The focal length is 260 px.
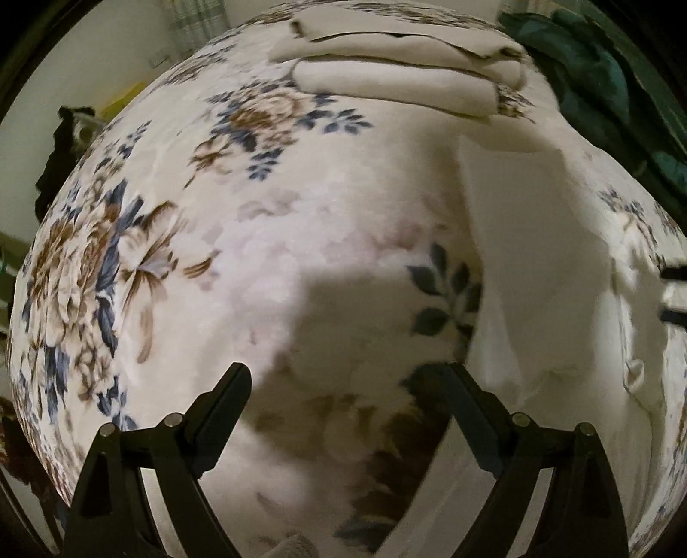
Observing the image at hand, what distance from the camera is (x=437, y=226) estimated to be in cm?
20.0

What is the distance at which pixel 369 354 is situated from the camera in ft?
0.541

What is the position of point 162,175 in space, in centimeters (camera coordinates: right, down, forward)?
(-21.7, -13.6, 23.7)

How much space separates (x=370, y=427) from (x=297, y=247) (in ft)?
0.446

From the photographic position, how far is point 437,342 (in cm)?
16.8

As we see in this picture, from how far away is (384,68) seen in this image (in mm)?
251

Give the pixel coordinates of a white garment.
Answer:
(536,274)

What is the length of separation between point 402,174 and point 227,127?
22.8cm

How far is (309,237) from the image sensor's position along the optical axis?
196mm

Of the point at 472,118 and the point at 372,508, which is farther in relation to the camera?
the point at 472,118

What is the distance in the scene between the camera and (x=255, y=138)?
248mm

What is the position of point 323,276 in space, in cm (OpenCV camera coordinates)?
(-1.5, -0.9, 18.4)

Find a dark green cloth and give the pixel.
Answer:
[601,77]

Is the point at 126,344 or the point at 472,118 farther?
the point at 472,118

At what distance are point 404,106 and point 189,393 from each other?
37.4 centimetres

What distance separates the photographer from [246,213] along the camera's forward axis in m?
0.208

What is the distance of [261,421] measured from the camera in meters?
0.148

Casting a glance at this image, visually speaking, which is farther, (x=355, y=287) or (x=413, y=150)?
(x=413, y=150)

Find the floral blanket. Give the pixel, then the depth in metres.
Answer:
(223,240), 0.199 metres

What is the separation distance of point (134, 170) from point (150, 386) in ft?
0.974
